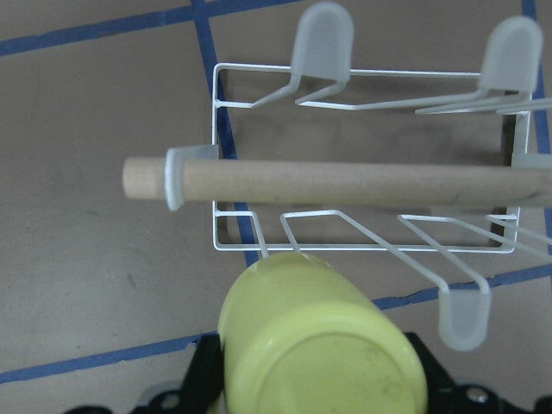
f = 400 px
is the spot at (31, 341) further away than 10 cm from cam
yep
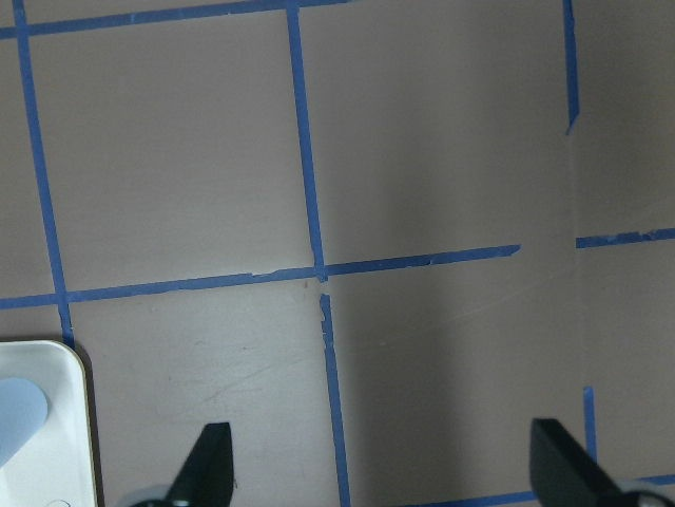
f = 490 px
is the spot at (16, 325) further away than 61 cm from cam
nope
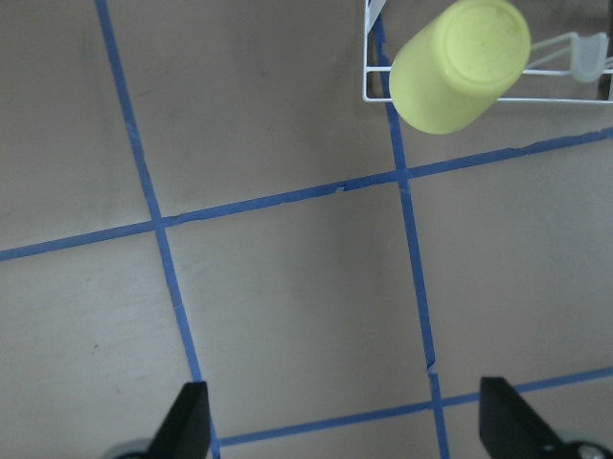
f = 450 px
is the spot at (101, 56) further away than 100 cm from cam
nope
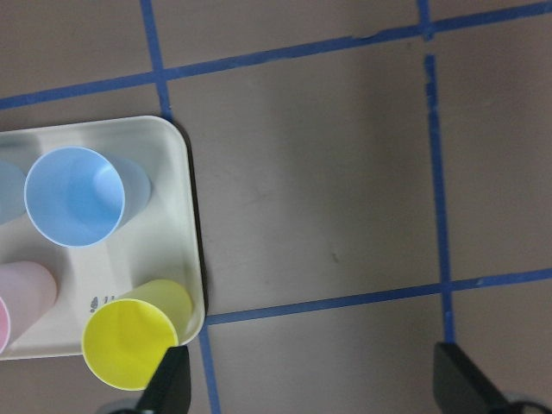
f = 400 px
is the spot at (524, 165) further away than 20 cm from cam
yep
